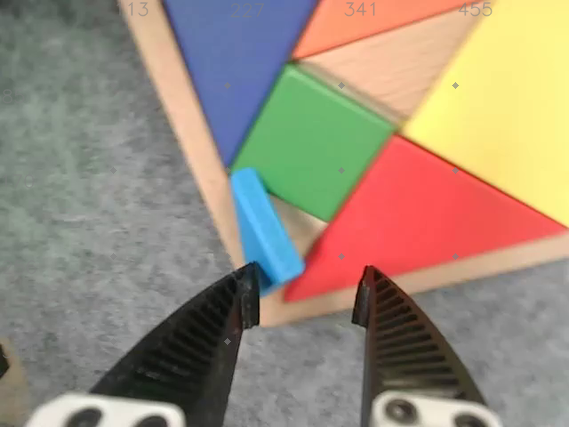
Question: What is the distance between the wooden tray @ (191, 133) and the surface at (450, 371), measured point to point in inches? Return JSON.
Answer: {"answer_in": 3.5}

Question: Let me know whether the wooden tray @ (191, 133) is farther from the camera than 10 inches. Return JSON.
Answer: {"answer": false}

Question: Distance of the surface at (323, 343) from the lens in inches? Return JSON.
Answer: {"answer_in": 6.6}

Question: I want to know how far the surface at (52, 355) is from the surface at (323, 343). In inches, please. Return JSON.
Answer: {"answer_in": 4.3}

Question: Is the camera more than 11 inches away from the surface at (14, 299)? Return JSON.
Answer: {"answer": false}

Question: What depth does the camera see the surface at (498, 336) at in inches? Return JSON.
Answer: {"answer_in": 6.6}

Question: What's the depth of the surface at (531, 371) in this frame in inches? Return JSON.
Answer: {"answer_in": 7.0}

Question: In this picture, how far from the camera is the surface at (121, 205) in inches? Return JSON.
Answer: {"answer_in": 5.3}

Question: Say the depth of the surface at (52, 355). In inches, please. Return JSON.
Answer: {"answer_in": 6.5}

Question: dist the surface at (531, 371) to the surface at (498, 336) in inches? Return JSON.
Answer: {"answer_in": 1.2}

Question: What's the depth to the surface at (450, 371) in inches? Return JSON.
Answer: {"answer_in": 3.3}

